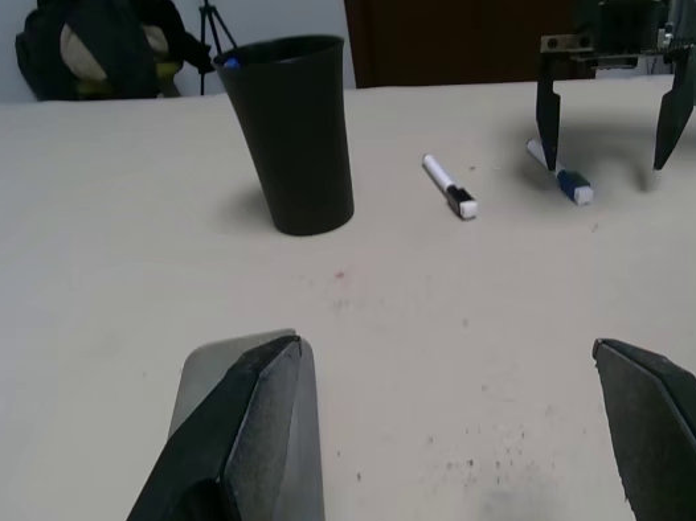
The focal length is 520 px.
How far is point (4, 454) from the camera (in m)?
0.229
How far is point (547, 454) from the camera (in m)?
0.198
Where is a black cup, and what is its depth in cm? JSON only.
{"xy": [283, 83], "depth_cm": 28.9}
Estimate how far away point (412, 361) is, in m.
0.248
